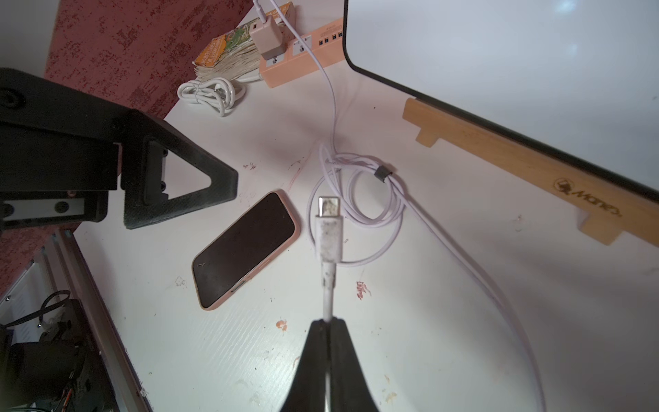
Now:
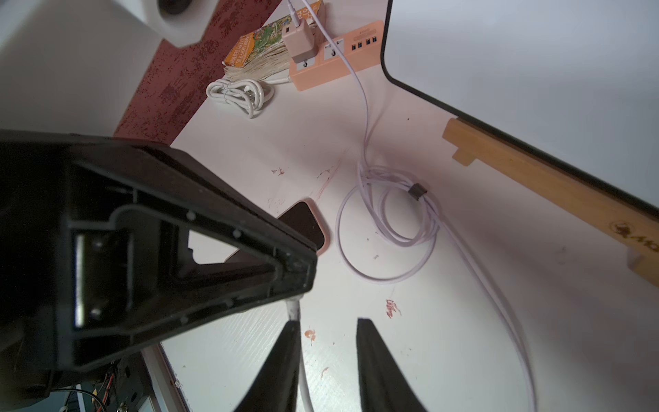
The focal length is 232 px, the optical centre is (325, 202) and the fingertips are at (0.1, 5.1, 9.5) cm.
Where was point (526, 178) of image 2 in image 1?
[479, 147]
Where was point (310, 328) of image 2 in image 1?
[282, 319]
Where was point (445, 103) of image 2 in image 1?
[403, 84]
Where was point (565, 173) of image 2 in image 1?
[512, 140]
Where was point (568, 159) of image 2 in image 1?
[513, 128]
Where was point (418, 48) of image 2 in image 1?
[374, 33]
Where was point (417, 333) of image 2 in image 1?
[387, 311]
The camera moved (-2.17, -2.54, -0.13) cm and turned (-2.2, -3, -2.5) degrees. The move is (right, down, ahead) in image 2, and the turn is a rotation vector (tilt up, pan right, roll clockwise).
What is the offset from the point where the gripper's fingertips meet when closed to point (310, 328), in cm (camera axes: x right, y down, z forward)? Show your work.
Match in image 1: (282, 319)
Lens distortion: small
With the camera's turn undone = (282, 319) rotated by (2.2, 3, 2.5) degrees = (290, 305)
Disparity in y = 305 - 328 = -23 px
Pixels from centre = 305 - 202 = 103 px
Depth = (focal length · move down - pixels from centre · move ahead) / disparity = (232 · (-2.54) - 103 · (-0.13)) / (-23) = (-589.28 - (-13.39)) / (-23) = -575.89 / (-23) = 25.0 cm
Right of the camera ≈ -1.6 cm
Down from the camera ≈ 12.8 cm
Offset = (right, down, depth) - fingertips = (-1.6, 12.8, 25.0) - (0.1, 5.1, 9.5) = (-1.7, 7.7, 15.5) cm
Between the fingers? no
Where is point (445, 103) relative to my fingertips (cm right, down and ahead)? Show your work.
Match in image 1: (403, 84)
Lens distortion: small, but non-square pixels can throw off triangulation
Depth ≈ 22.8 cm
Right of the camera ≈ 11.9 cm
Down from the camera ≈ -9.1 cm
Offset = (right, down, depth) - fingertips = (11.9, -9.1, 22.8) - (0.1, 5.1, 9.5) = (11.8, -14.2, 13.3) cm
Between the fingers? no
